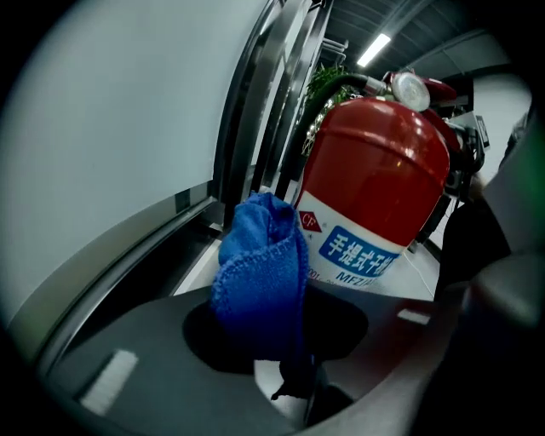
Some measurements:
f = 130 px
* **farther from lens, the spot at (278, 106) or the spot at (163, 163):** The spot at (278, 106)
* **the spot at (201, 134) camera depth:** 8 inches
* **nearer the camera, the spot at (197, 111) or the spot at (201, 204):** The spot at (197, 111)
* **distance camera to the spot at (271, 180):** 48 inches
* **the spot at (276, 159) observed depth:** 45 inches
